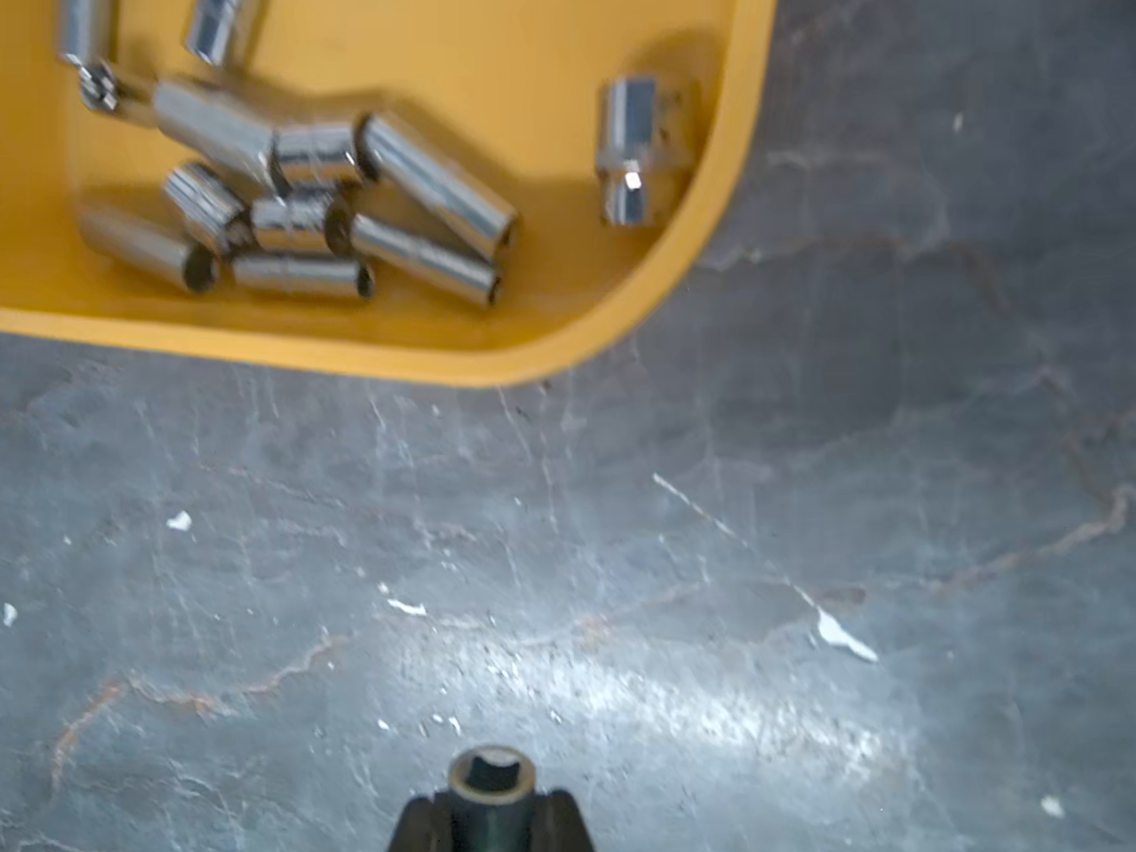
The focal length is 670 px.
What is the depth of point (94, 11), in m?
0.221
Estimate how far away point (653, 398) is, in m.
0.179
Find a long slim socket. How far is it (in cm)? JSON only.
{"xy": [403, 159], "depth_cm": 18.0}
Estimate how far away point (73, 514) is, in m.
0.275
